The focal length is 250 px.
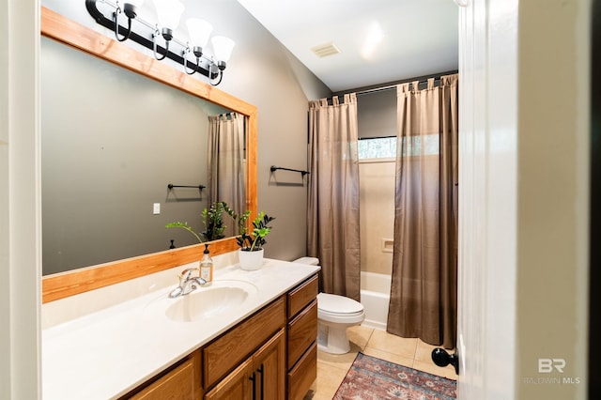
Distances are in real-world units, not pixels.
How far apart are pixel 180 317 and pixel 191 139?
994 millimetres

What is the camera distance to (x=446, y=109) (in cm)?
231

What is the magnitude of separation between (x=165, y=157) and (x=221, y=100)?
0.57 m

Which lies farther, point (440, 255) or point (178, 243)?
point (440, 255)

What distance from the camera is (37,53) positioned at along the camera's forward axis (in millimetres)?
321

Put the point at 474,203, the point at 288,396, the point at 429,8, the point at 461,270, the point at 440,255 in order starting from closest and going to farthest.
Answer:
1. the point at 474,203
2. the point at 461,270
3. the point at 288,396
4. the point at 429,8
5. the point at 440,255

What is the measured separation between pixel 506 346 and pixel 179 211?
154 centimetres

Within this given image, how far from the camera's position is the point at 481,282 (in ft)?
1.17

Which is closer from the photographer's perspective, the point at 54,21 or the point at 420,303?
the point at 54,21

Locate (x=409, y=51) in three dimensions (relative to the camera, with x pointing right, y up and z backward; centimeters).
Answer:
(106, 144, -243)

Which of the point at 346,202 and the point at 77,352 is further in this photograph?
the point at 346,202

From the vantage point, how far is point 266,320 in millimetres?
1225

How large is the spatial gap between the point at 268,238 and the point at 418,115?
1869mm

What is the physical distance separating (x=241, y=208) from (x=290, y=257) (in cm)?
86

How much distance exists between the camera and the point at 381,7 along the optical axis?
1.87 m

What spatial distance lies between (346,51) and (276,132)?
106cm

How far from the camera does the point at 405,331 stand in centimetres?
247

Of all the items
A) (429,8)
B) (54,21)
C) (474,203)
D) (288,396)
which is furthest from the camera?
(429,8)

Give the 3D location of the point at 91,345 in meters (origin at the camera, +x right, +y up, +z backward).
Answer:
(-0.70, -0.49, -0.84)

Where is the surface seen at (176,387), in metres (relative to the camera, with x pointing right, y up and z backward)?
(-0.39, -0.59, -0.79)

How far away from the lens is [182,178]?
4.88 feet

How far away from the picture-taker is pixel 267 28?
214 cm

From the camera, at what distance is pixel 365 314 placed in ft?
9.00
